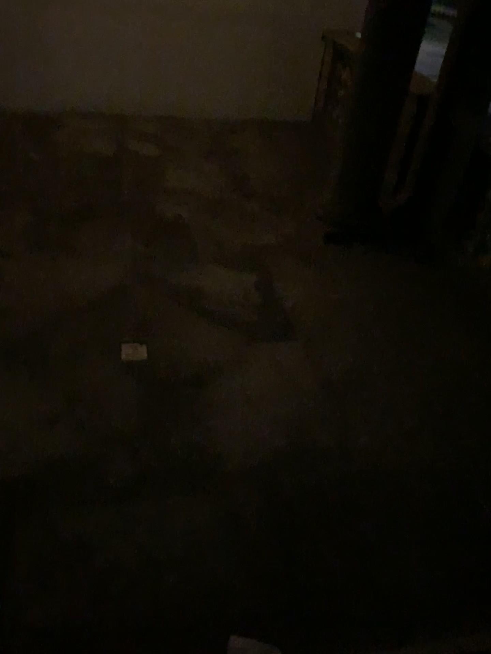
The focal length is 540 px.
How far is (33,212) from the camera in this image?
4188 mm

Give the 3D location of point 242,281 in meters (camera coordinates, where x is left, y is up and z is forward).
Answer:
(0.01, 0.27, 3.70)

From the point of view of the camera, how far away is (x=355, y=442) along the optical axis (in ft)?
8.68

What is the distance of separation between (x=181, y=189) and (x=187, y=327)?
6.46ft

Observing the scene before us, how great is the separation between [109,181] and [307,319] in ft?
7.83

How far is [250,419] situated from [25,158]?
3604mm

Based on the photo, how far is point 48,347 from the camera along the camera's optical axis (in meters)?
2.95

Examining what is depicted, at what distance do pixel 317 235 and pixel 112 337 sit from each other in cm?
201

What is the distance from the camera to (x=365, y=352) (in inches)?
126

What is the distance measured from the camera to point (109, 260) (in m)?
3.74

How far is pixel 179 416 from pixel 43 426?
0.63 meters

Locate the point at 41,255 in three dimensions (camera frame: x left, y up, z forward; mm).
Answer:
(1397, 443, 3709)

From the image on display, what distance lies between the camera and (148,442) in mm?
2512

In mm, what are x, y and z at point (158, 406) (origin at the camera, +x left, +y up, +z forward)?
(429, -431, 2699)

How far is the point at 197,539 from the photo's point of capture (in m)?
2.14

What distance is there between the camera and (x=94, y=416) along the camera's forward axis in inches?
102

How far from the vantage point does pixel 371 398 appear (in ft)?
9.52
